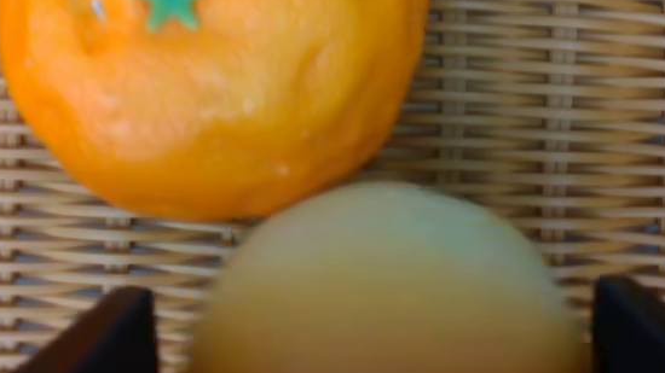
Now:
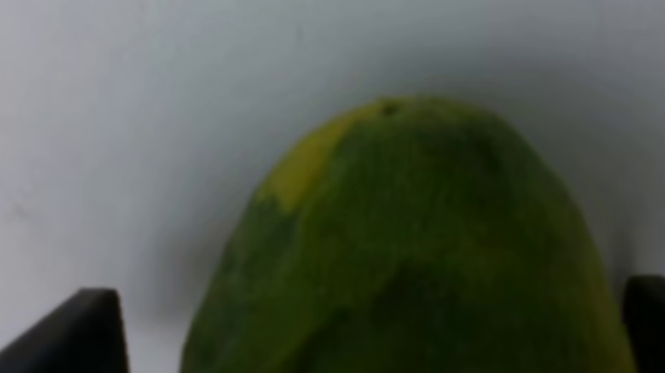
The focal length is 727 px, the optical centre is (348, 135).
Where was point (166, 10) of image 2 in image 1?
out of view
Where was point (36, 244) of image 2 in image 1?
out of view
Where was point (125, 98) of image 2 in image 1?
out of view
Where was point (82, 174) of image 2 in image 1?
out of view
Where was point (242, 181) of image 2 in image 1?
out of view
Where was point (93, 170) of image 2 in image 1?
out of view
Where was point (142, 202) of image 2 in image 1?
out of view
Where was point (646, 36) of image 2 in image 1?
out of view
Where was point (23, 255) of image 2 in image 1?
out of view
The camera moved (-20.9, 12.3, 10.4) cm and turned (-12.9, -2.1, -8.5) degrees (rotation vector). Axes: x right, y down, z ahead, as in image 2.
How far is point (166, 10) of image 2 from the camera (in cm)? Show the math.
Same point in image 1: out of view, so can't triangulate
Depth by eye ≈ 11.8 cm
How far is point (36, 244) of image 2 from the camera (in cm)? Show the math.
Same point in image 1: out of view, so can't triangulate
Depth by eye ≈ 12.8 cm
